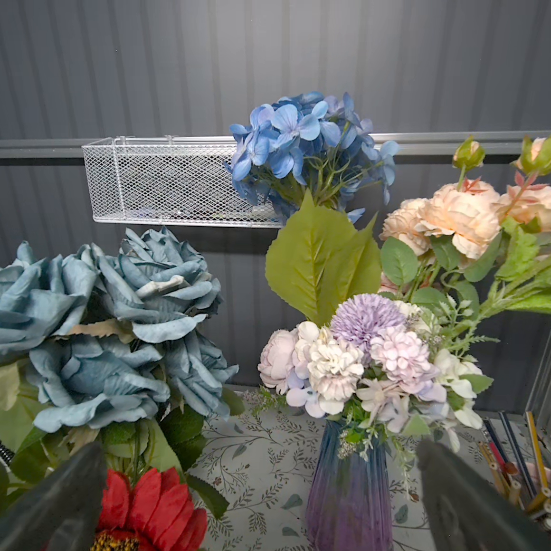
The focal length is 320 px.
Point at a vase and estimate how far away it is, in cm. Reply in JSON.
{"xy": [349, 517], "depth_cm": 35.3}
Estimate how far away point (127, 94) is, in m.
0.553
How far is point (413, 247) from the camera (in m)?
0.335
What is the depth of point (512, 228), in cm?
27.7
